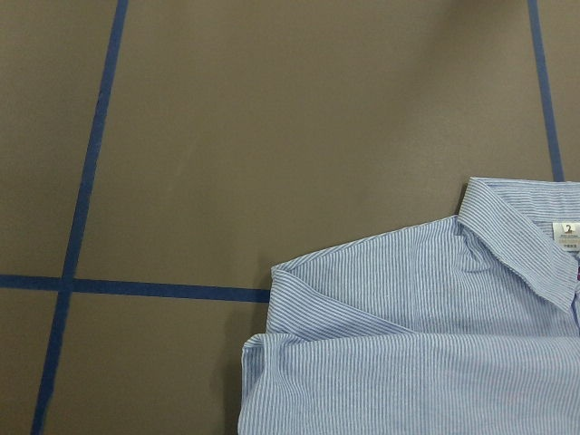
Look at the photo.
In camera coordinates, the spot at pixel 165,89 has a depth of three hundred fifty-five millimetres.
From the lens, the spot at pixel 333,365 is about three hundred two millimetres away.
The camera is separated from the spot at pixel 50,207 by three hundred nineteen millimetres.
In camera coordinates, the spot at pixel 131,305 has a depth of three hundred five millimetres.
Looking through the camera, the spot at pixel 48,145 is about three hundred thirty-two millimetres away.
The scene depth at the spot at pixel 144,177 is three hundred thirty-three millimetres.
